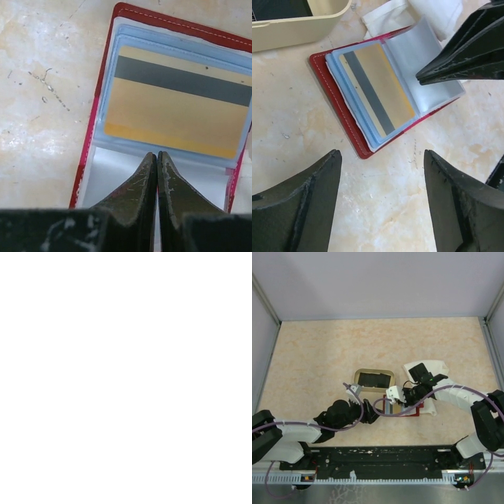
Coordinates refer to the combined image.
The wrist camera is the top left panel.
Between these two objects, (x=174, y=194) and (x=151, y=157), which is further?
(x=151, y=157)

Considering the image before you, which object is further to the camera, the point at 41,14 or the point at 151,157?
the point at 41,14

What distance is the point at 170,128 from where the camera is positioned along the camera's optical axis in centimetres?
16.7

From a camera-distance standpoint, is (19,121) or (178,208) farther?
(19,121)

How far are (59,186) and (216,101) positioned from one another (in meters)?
0.113

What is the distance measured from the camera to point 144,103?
165 millimetres

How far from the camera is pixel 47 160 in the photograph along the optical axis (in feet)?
0.595

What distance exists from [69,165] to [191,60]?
10.0 cm

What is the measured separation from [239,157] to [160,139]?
0.055 meters

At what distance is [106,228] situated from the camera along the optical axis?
36 mm

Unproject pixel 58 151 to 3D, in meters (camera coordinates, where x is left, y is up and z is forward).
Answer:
(0.041, -0.016, 0.180)

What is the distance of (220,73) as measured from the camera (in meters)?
0.161

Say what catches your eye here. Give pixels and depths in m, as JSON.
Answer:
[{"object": "red card holder", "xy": [105, 81], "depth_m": 0.165}, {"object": "yellow card", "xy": [175, 113], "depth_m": 0.166}]

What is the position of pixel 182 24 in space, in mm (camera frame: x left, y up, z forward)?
(-35, 63, 166)

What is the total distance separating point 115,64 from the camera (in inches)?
6.35

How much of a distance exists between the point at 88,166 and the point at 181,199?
9.4 centimetres

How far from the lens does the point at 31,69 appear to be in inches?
6.76

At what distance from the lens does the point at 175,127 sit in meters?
0.167
